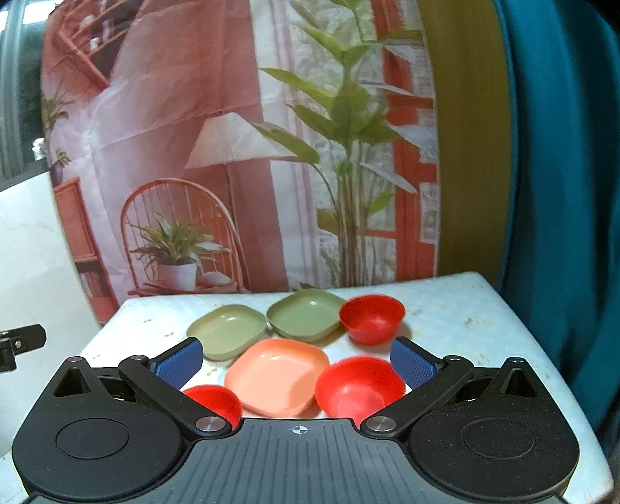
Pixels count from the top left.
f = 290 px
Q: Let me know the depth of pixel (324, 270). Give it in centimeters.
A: 74.7 centimeters
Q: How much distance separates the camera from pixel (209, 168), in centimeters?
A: 66.7 centimeters
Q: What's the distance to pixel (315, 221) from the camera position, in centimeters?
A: 69.3 centimeters
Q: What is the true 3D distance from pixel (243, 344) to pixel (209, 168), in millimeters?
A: 439 millimeters
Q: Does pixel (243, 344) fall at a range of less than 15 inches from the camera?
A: No
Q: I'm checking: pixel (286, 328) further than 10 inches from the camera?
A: Yes
